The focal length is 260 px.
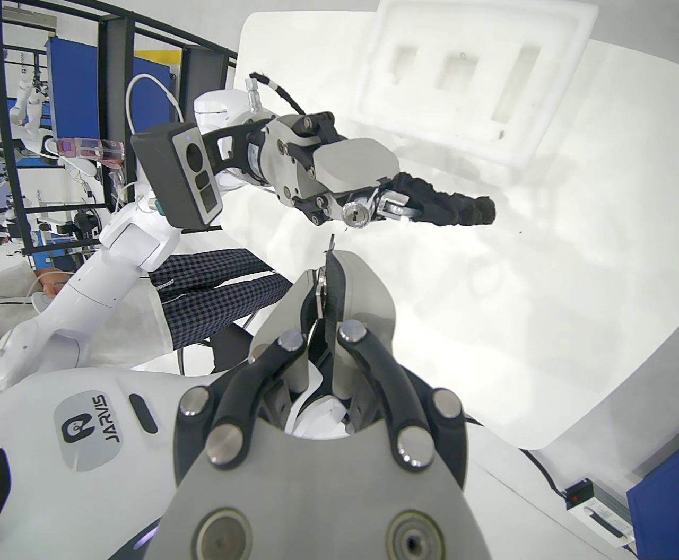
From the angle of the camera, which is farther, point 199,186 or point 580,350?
point 580,350

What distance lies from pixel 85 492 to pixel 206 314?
0.765 meters

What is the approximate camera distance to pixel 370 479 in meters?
0.053

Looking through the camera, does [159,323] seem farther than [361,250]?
Yes

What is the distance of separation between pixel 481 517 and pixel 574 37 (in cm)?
188.8

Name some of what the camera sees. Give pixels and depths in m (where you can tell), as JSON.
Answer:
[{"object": "foam tray", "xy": [563, 62], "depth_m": 0.278}, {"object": "black sleeved cable", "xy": [450, 203]}, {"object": "keyhole", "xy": [354, 215], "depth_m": 0.159}]

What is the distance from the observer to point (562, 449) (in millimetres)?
939

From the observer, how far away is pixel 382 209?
0.553 feet

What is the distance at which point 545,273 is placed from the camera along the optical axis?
14.59 inches

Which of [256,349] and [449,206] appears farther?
[449,206]

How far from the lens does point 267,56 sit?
23.18 inches

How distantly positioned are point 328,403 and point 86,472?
1.844 feet

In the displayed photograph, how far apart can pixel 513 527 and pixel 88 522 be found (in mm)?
1785

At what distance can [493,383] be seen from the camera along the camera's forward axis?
448 millimetres

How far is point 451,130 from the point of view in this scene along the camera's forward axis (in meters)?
0.377

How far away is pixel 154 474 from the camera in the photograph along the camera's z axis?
258 mm

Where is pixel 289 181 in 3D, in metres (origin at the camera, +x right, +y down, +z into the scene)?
(-0.037, -0.076, 0.221)

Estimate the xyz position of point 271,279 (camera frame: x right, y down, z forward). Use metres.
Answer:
(-0.289, 0.050, 1.212)
